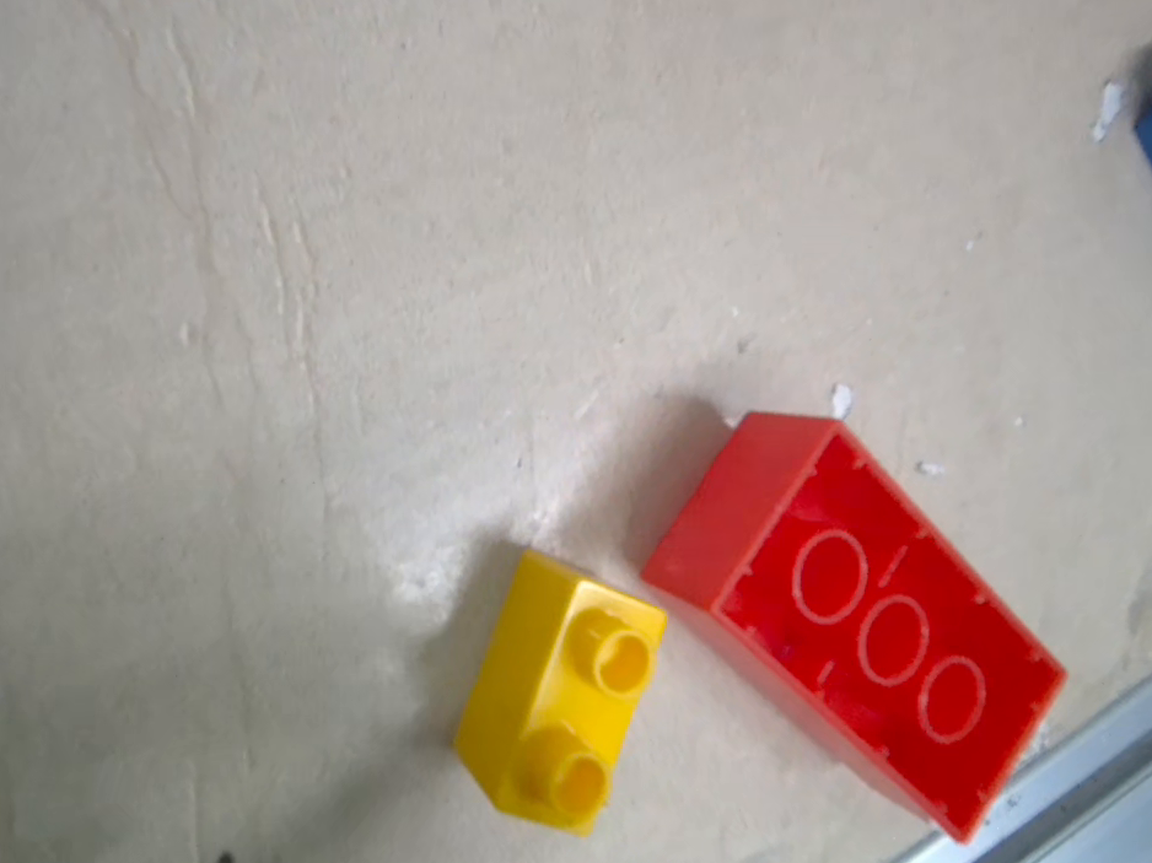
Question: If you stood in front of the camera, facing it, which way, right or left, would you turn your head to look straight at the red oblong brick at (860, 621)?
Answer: Left.

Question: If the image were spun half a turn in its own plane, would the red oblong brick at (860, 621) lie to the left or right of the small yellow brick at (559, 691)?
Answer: Left.

